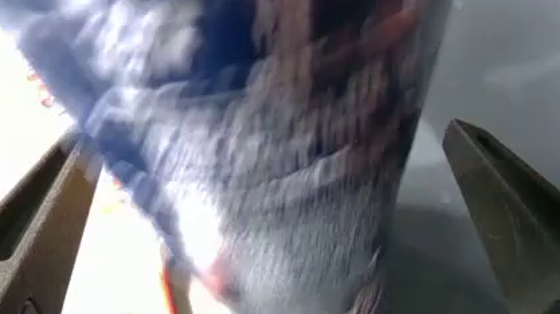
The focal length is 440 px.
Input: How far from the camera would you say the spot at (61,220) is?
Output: The camera is 87 mm from the spot at (61,220).
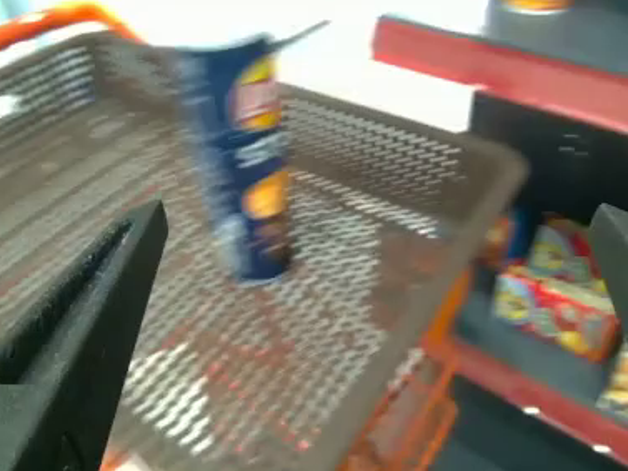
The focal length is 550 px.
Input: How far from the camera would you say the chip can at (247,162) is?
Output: The camera is 382 mm from the chip can at (247,162).
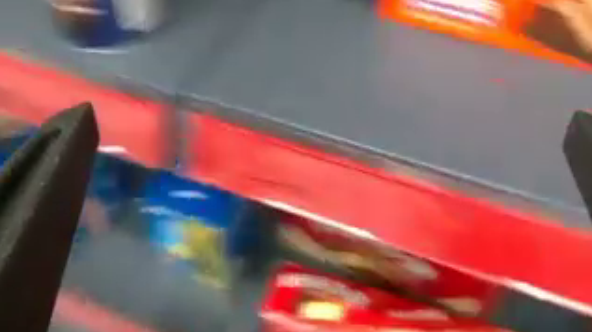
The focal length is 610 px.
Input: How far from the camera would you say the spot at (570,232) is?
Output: The camera is 293 mm from the spot at (570,232).
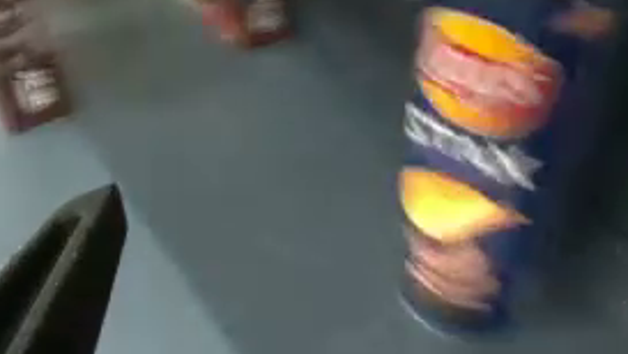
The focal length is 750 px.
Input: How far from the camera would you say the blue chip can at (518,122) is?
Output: The camera is 271 mm from the blue chip can at (518,122).
